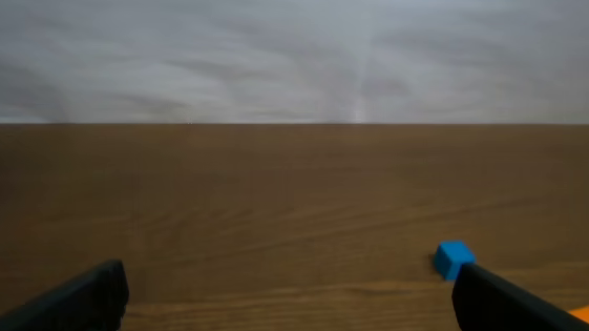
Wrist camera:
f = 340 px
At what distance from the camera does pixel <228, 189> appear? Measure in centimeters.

around 45.4 cm

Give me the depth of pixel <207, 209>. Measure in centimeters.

around 41.5 cm

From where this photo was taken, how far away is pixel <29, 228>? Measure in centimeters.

around 36.0 cm

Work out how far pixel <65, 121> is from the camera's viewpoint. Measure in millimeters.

around 580 mm

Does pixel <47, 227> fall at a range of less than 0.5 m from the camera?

yes

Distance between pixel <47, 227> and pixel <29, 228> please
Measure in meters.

around 0.017 m

